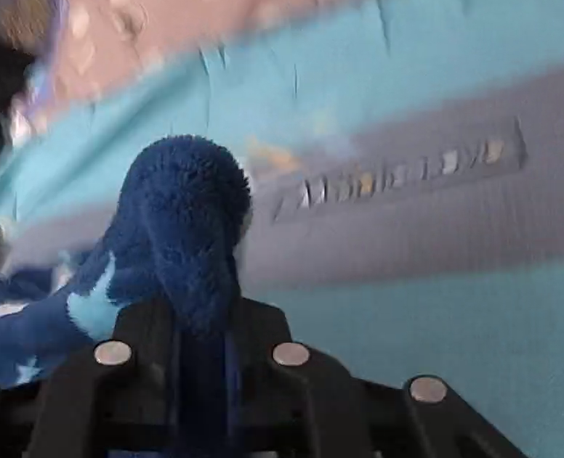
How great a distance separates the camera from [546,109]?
0.756 feet

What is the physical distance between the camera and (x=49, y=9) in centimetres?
102.2

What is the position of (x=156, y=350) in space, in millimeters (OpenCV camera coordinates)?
(-25, 26, 88)

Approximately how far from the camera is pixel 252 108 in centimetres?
52.4

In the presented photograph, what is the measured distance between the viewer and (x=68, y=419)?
6.3cm

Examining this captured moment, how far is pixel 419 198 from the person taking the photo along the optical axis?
0.238 m

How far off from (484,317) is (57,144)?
750 millimetres

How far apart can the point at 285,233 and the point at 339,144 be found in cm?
9.5

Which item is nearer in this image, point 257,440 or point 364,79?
point 257,440

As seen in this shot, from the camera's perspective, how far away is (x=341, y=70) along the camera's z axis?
0.472m

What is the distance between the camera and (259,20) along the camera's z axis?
54.9 cm

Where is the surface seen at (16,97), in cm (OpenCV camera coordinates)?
(-71.0, -34.0, 101.0)

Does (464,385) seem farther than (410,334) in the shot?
No

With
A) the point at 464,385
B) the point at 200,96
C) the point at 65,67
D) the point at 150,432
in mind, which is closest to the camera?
the point at 150,432

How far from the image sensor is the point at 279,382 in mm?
84

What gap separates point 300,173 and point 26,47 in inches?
47.15

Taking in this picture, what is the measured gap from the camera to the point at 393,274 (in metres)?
0.214

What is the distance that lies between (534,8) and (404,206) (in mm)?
272

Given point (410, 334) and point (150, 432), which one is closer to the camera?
point (150, 432)

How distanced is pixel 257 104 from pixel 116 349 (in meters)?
0.474

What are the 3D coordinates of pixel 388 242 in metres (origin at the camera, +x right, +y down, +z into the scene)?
(0.056, 0.008, 0.230)

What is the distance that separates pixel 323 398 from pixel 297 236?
0.194 metres

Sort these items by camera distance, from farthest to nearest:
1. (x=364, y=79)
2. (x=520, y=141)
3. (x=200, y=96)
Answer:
(x=200, y=96), (x=364, y=79), (x=520, y=141)
